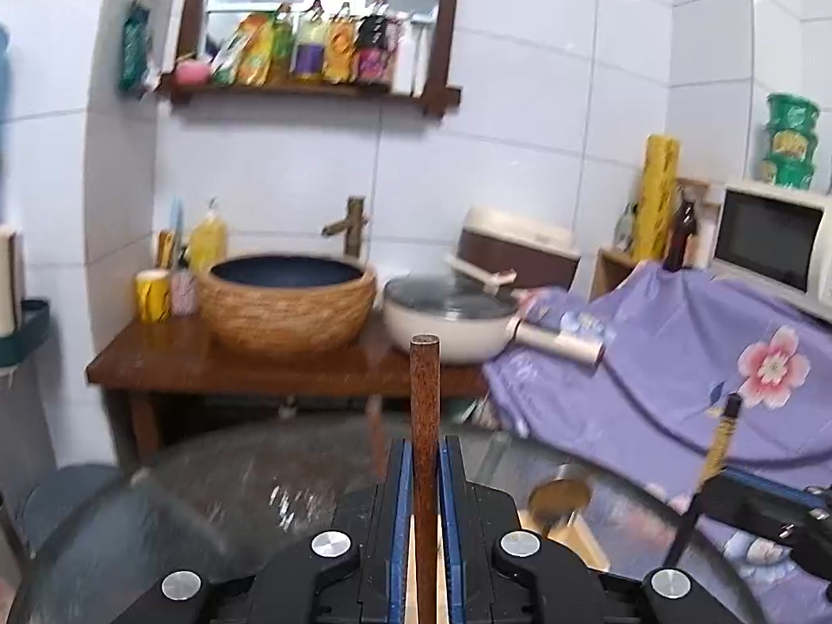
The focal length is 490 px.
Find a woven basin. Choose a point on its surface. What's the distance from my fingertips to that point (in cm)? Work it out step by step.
Where the fingertips would meet: at (426, 451), depth ≈ 13.1 cm
Woven basin: at (284, 298), depth ≈ 84.0 cm
Ahead = object depth - fingertip depth = 84.0 - 13.1 = 70.9 cm
Right of the fingertips ≈ -25.4 cm
Down from the fingertips ≈ -8.3 cm
Straight-line distance = √(ahead² + right² + down²) = √(70.9² + (-25.4)² + (-8.3)²) = 75.8 cm
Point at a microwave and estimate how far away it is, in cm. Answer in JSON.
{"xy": [799, 245], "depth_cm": 79.3}
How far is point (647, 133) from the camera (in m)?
1.337
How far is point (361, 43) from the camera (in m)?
1.012
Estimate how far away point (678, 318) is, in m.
1.027
